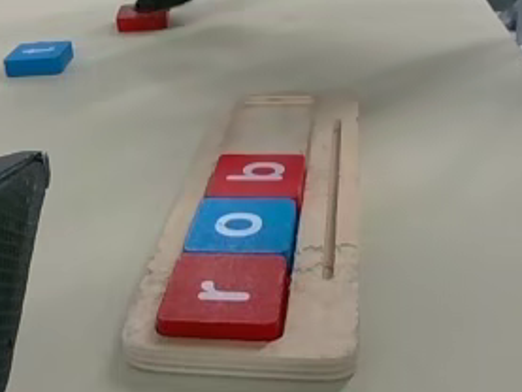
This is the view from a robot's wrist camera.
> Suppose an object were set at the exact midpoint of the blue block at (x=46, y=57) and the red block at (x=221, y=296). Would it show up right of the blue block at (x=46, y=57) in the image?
Yes.
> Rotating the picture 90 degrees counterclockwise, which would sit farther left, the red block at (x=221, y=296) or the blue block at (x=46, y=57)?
The blue block.
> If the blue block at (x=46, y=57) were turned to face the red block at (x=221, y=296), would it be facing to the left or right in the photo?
Right.
